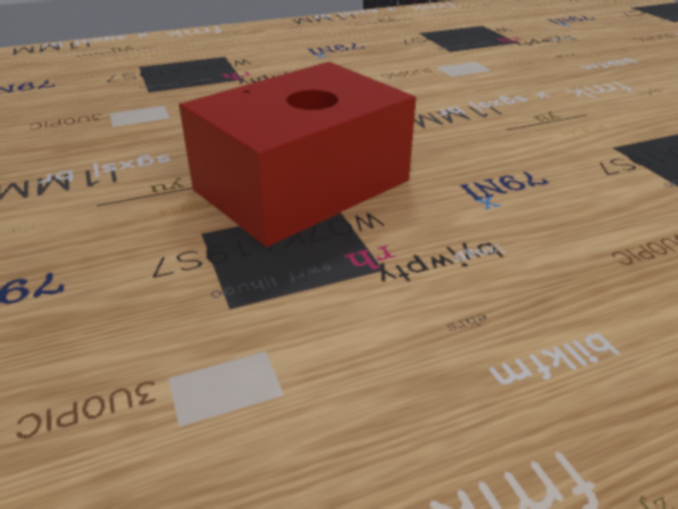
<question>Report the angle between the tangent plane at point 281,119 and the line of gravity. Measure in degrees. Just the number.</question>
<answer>90</answer>
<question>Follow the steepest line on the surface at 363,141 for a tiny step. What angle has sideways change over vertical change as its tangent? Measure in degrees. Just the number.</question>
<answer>0</answer>
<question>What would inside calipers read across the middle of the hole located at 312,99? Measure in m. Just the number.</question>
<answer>0.030</answer>
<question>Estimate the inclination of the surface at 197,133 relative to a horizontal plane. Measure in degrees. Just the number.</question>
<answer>90</answer>
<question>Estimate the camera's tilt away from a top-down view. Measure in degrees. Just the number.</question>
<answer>53</answer>
